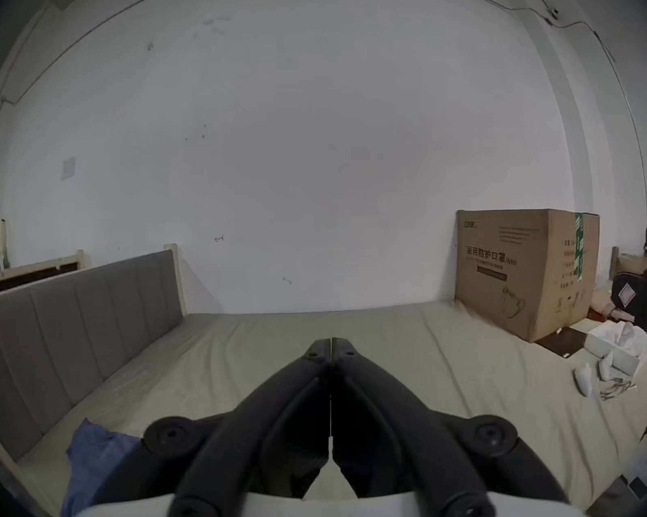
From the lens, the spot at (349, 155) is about 1040 millimeters away.
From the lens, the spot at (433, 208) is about 1106 millimeters away.
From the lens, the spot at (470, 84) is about 970 millimeters away.
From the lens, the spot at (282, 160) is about 1027 millimeters away.
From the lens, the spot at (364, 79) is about 968 millimeters away.
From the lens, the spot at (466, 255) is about 1065 millimeters away.
